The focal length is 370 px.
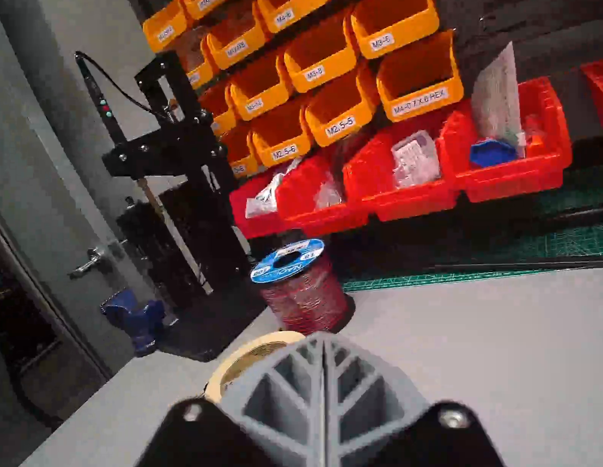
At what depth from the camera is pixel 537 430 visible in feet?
0.672

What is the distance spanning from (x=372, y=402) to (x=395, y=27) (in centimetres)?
39.8

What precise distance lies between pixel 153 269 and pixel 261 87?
0.331 metres

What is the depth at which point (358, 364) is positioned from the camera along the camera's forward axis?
0.335 ft

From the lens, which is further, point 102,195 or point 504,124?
point 102,195

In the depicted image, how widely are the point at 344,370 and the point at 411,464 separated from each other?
1.45 inches

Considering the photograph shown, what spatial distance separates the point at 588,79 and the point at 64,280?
63.90 inches

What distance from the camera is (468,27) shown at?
409 millimetres

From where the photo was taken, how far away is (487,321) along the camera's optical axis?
31.4 centimetres

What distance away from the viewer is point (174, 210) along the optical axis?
63.4 cm

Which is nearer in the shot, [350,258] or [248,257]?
[350,258]

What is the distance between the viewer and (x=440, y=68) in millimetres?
430

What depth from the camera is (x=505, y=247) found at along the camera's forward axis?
39.5 centimetres

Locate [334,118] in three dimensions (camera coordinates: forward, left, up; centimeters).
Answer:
(46.2, -4.1, 14.4)

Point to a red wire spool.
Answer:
(301,285)

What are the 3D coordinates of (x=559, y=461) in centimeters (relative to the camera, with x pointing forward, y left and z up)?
(18.0, -14.8, -13.3)

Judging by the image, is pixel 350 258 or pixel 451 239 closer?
pixel 451 239

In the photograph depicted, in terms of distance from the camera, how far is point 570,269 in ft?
1.049
